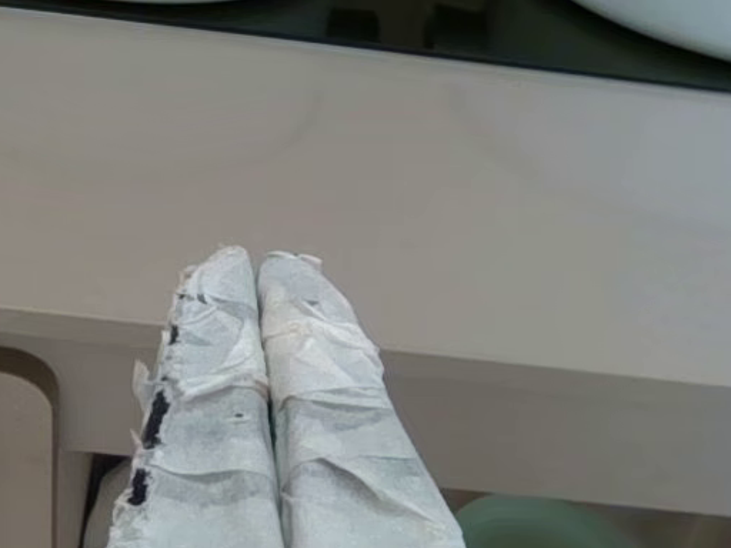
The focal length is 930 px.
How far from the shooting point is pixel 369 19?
654 mm

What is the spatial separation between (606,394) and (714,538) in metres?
0.56

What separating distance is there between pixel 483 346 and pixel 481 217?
0.328ft

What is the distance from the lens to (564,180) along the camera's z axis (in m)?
0.54

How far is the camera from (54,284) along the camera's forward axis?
1.259 ft

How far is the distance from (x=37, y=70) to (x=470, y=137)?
0.25 m

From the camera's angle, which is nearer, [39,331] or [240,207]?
[39,331]

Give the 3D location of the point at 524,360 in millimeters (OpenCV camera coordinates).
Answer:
(65, 37, 418)

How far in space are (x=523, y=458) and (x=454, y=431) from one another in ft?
0.15

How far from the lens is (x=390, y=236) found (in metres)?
0.47

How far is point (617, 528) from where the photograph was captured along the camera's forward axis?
2.876 ft

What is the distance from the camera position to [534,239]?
494 millimetres

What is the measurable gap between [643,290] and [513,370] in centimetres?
9.6

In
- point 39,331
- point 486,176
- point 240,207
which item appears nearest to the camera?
point 39,331

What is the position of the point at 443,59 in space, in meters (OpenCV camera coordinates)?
(0.046, -0.137, 0.631)

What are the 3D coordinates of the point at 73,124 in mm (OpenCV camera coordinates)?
(-154, -80, 483)

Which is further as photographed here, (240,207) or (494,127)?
(494,127)

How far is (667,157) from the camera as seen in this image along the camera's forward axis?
58.9 cm

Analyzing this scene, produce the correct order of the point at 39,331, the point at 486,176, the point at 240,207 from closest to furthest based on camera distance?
the point at 39,331, the point at 240,207, the point at 486,176

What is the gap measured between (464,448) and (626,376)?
8.0 centimetres

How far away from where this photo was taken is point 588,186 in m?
0.55

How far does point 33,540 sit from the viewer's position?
1.512ft
